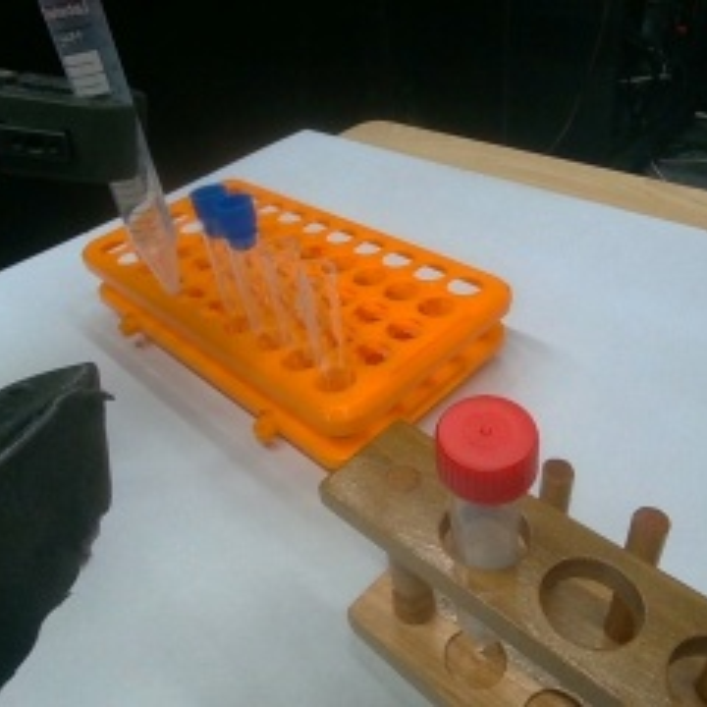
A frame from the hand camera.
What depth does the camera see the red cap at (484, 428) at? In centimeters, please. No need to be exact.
13 centimeters.
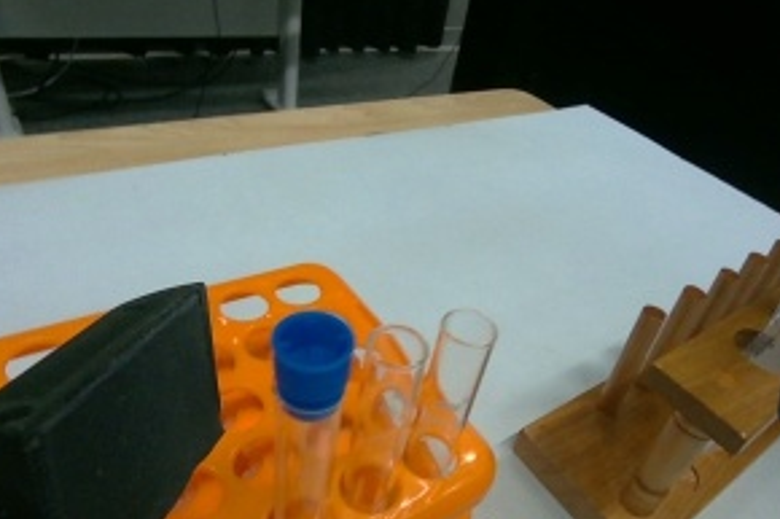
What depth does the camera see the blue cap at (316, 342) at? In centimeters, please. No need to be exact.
12 centimeters.
